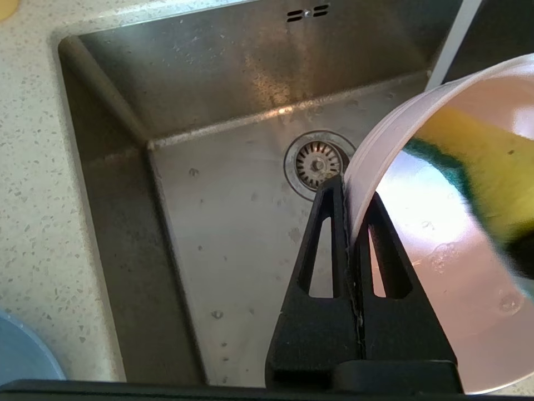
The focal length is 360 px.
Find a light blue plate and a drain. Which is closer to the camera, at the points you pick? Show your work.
Light blue plate: at (2, 354), depth ≈ 24.7 cm
Drain: at (321, 151), depth ≈ 52.5 cm
Depths: 24.7 < 52.5
Closer: light blue plate
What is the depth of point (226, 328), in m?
0.455
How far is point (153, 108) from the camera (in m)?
0.449
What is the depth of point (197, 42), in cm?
38.7
